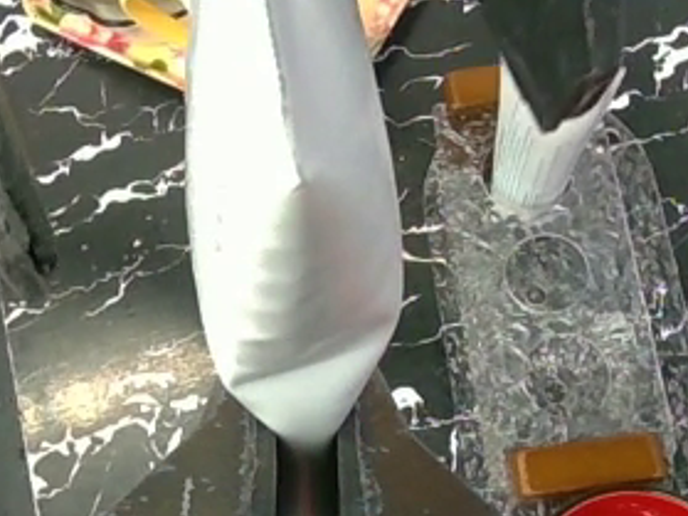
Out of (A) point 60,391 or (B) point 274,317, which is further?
(A) point 60,391

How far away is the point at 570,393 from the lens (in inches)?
15.73

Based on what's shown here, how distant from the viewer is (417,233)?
50.5 cm

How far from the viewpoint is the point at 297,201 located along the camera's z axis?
0.073 m

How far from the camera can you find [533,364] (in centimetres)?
40.6

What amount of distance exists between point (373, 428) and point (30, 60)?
516 mm

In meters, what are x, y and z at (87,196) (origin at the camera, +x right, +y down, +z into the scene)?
(-0.144, -0.034, 0.538)

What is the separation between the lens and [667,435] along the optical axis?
0.389 metres

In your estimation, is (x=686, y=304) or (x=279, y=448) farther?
(x=686, y=304)

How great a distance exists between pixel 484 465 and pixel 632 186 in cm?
16.2

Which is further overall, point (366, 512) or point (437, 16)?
point (437, 16)

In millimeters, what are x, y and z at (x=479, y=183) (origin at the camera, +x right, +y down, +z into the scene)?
(61, -33, 437)

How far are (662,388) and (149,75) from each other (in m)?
0.325

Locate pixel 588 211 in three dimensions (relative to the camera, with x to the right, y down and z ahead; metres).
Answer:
(0.106, -0.020, 0.423)

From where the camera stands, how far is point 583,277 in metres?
0.415

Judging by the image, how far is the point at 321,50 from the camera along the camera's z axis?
0.077 metres

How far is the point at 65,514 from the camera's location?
484 millimetres

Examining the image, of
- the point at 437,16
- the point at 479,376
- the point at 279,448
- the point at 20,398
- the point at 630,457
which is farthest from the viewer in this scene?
the point at 437,16

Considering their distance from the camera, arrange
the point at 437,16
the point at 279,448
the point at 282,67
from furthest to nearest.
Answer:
1. the point at 437,16
2. the point at 279,448
3. the point at 282,67

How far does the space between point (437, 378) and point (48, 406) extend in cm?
20.4

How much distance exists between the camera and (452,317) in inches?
19.25

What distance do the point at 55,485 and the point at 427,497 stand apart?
43.8 cm

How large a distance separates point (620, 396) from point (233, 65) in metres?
0.352
